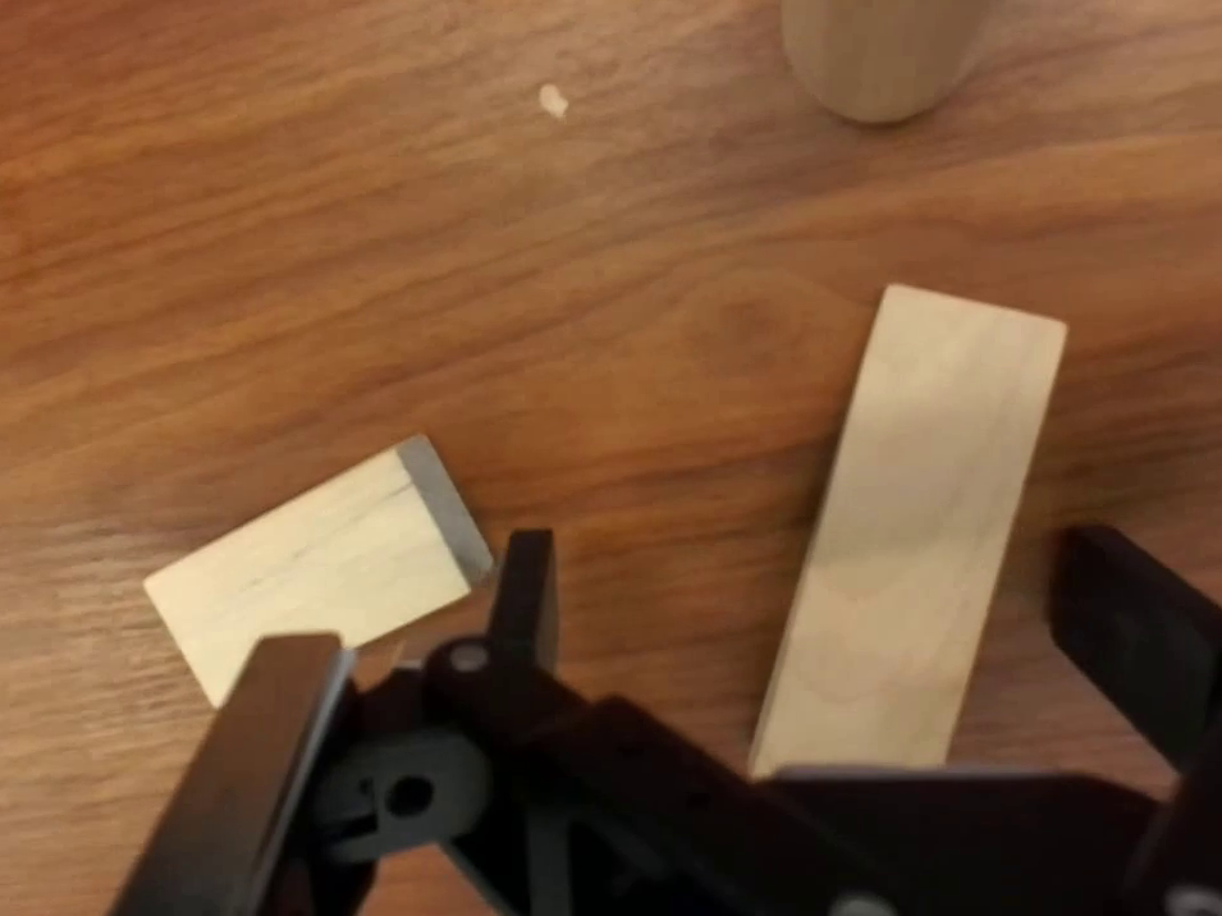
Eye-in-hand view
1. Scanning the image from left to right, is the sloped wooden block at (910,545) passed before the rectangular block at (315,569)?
no
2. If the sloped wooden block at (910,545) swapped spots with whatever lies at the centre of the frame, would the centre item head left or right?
right
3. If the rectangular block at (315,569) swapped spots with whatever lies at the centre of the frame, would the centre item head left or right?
left
